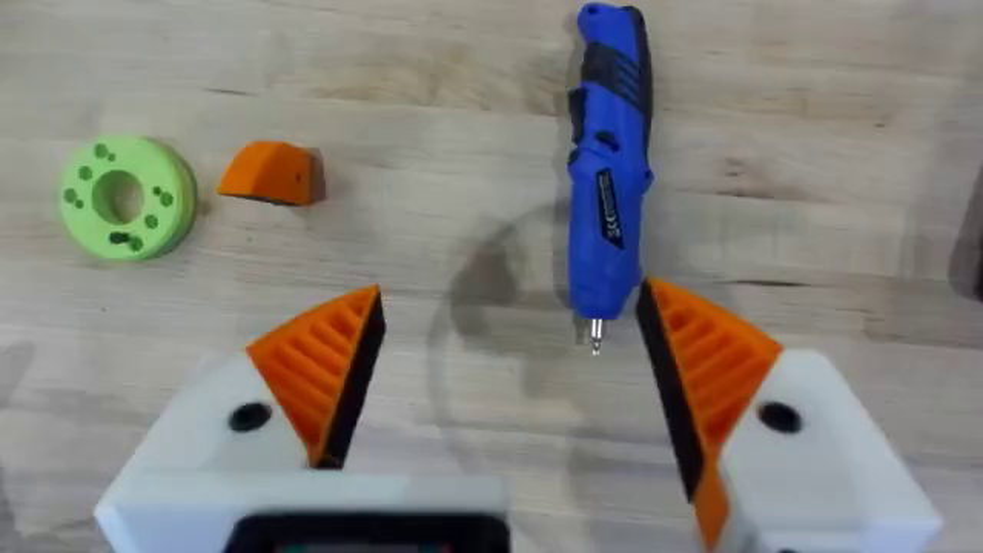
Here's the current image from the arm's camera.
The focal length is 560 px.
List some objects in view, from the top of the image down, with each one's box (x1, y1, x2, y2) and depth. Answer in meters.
1. blue electric screwdriver: [568, 3, 653, 355]; 0.354 m
2. green plastic ring: [58, 135, 197, 260]; 0.391 m
3. orange plastic part: [217, 141, 315, 206]; 0.334 m

